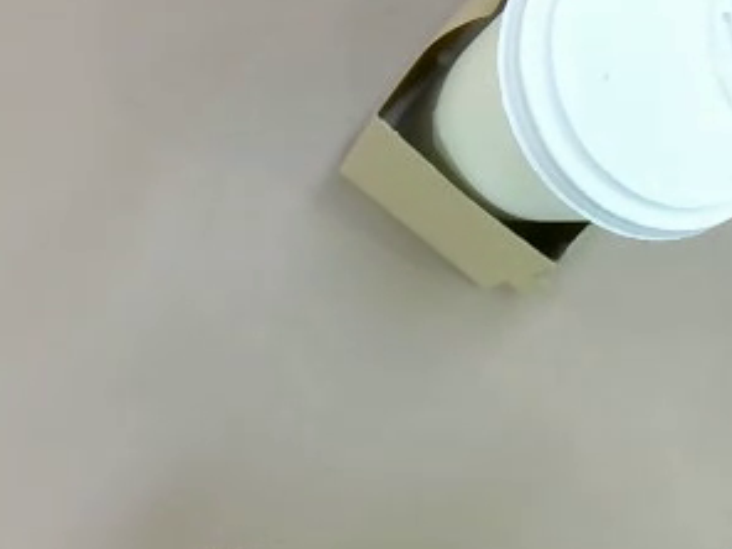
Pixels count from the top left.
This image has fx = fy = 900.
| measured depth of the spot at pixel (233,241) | 375mm |
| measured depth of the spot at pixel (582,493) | 390mm |
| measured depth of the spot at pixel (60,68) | 370mm |
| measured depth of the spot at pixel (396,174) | 339mm |
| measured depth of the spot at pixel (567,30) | 221mm |
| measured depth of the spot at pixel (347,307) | 381mm |
